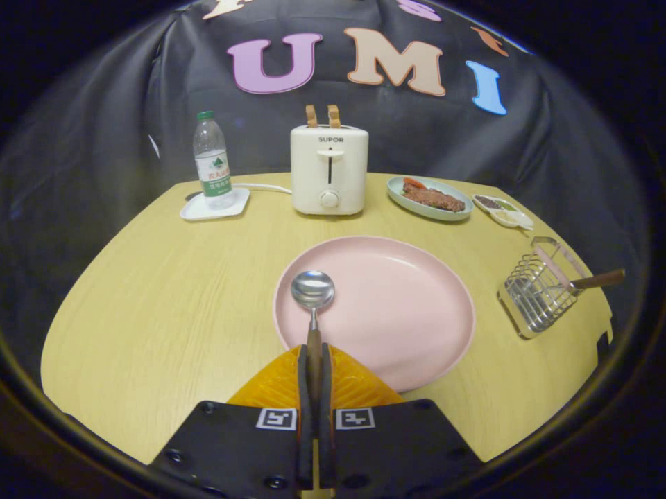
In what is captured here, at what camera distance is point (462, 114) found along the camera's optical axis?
57.6 centimetres

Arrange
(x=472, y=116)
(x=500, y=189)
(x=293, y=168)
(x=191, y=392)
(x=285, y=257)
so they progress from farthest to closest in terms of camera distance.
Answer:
(x=500, y=189)
(x=472, y=116)
(x=293, y=168)
(x=285, y=257)
(x=191, y=392)

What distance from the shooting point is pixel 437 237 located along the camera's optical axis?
380 mm

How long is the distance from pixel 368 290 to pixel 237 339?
15.6cm

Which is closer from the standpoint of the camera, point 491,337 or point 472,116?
point 491,337

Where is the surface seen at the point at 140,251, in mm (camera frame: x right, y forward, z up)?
(-339, 297, 1)

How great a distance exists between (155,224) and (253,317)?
1.161 feet

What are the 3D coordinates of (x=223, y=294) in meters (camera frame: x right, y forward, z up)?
(-0.130, 0.243, -0.061)

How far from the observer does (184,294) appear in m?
0.23

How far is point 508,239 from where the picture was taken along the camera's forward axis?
39.4 centimetres

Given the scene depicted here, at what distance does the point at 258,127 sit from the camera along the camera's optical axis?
615mm

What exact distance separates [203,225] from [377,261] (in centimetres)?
31.1

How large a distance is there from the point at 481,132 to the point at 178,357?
1059mm

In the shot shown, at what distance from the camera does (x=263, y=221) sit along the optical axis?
0.38m

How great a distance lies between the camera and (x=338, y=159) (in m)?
0.33

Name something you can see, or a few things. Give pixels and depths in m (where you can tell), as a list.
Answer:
- pale wooden table (174, 305): 0.220 m
- toaster (329, 169): 0.334 m
- small condiment dish (504, 212): 0.469 m
- spoon (312, 299): 0.221 m
- pink plate (397, 305): 0.239 m
- water bottle (211, 163)

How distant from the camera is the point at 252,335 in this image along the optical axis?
7.97 inches

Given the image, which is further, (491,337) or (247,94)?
(247,94)
